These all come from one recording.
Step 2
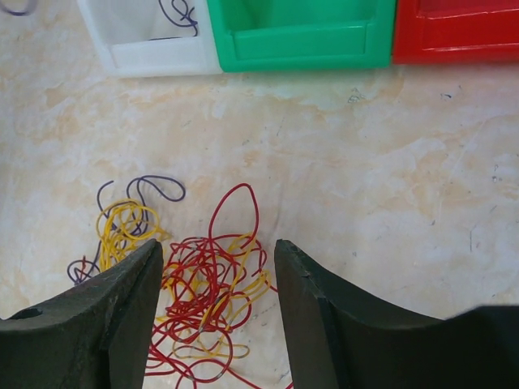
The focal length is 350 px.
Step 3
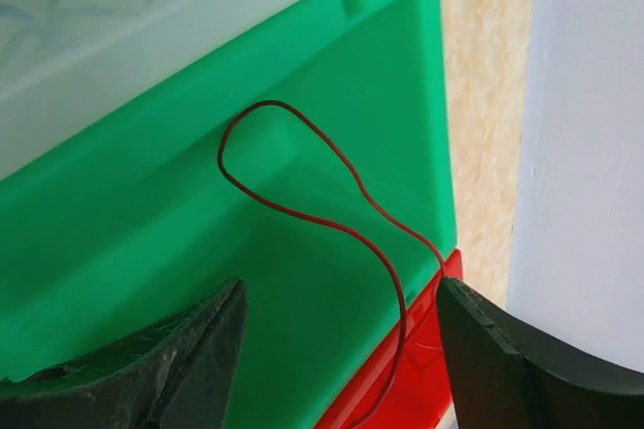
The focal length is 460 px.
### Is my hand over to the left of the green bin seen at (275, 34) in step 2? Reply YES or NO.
YES

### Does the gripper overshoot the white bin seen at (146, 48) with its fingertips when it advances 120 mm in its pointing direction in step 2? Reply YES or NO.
NO

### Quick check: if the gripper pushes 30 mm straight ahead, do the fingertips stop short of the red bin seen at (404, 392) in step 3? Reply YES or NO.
NO

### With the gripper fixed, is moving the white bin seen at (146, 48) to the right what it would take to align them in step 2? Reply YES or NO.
YES

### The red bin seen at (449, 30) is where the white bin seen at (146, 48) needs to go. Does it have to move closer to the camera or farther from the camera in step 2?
closer

